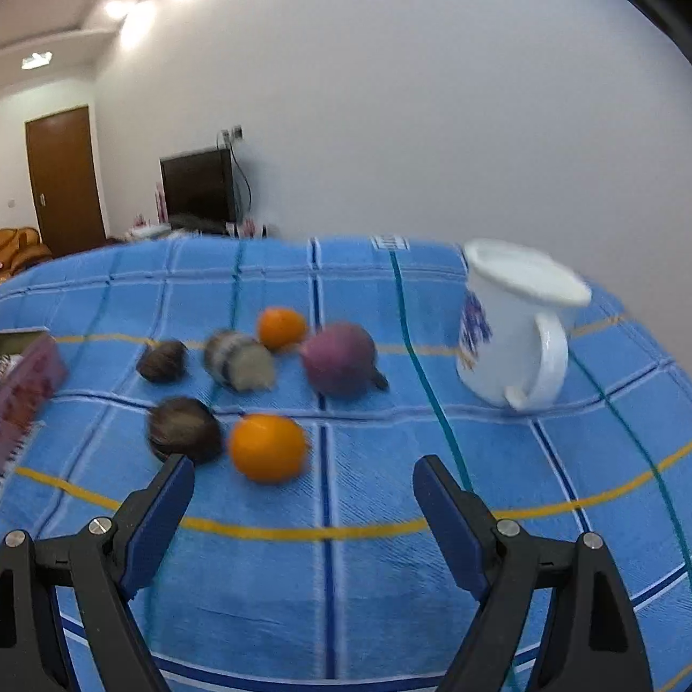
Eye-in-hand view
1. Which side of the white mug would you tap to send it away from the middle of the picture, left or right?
left
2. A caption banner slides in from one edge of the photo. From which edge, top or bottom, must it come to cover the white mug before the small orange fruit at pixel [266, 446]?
top
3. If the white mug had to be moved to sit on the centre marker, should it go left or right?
left
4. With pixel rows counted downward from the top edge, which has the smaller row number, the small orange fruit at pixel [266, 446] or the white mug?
the white mug
